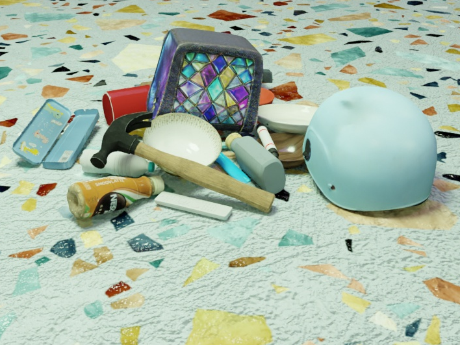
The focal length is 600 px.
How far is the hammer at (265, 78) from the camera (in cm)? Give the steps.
Edge pixels: (142, 83), (272, 80)
Real size across the view: about 31.1 cm
Size in pixels = sqrt((272 - 142)^2 + (83 - 80)^2) = 130 px
Distance = focal length * real size / size in pixels = 600 * 31.1 / 130 = 143.5 cm
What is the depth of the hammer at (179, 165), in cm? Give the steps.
Edge pixels: (95, 153), (273, 201)
Real size across the view: about 31.2 cm
Size in pixels = sqrt((273 - 95)^2 + (201 - 153)^2) = 184 px
Distance = focal length * real size / size in pixels = 600 * 31.2 / 184 = 101.7 cm
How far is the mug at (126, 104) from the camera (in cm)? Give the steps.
Edge pixels: (102, 107), (147, 99)
Real size across the view: about 10.0 cm
Size in pixels = sqrt((147 - 102)^2 + (107 - 99)^2) = 46 px
Distance = focal length * real size / size in pixels = 600 * 10.0 / 46 = 130.4 cm
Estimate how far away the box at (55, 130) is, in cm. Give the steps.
Edge pixels: (87, 109), (50, 169)
Real size across the view: about 14.3 cm
Size in pixels = sqrt((87 - 50)^2 + (169 - 109)^2) = 70 px
Distance = focal length * real size / size in pixels = 600 * 14.3 / 70 = 122.6 cm
